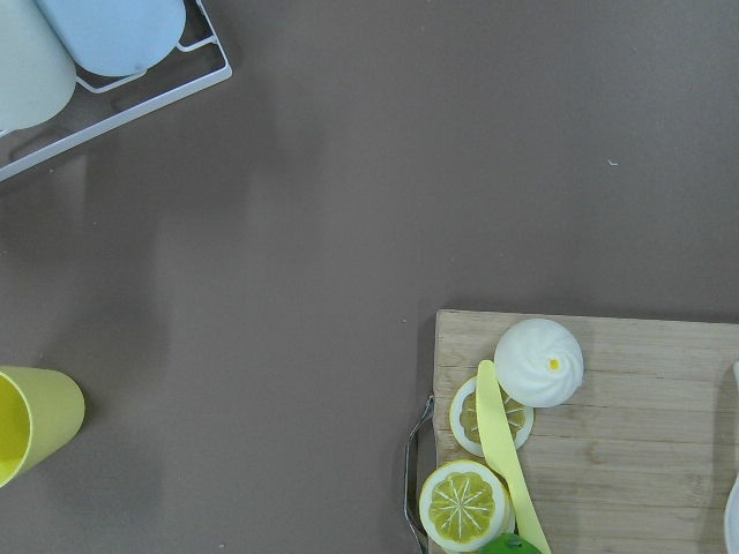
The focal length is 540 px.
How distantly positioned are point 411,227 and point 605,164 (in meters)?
0.16

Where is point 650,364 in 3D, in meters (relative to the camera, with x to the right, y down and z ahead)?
(0.200, 0.060, 0.383)

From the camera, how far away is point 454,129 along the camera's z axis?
0.41m

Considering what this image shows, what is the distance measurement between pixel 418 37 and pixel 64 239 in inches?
12.19

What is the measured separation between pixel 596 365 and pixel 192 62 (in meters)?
0.37

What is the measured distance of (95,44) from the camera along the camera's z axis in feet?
0.99

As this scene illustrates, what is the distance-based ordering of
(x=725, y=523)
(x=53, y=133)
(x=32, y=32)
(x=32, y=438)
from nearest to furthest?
(x=32, y=32) → (x=32, y=438) → (x=725, y=523) → (x=53, y=133)

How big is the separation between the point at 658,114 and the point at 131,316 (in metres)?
0.43

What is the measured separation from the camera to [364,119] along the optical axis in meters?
0.41

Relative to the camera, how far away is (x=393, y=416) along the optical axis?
0.39 meters

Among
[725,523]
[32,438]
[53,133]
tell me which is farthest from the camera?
[53,133]

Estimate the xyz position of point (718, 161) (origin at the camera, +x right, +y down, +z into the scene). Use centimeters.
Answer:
(26.9, -9.2, 41.3)

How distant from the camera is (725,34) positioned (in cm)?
42.2

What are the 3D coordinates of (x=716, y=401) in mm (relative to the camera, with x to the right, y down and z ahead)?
(247, 86, 382)

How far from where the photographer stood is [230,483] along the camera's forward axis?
1.257 ft

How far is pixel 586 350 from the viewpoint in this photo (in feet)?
1.26

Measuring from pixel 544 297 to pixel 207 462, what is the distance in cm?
27.4

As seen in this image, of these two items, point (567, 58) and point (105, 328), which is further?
point (567, 58)

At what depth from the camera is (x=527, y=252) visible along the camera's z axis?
40.5 cm

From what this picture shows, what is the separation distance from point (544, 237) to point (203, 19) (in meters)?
0.31

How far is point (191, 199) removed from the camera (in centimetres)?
40.3

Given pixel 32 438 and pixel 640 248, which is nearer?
pixel 32 438

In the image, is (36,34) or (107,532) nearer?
(36,34)
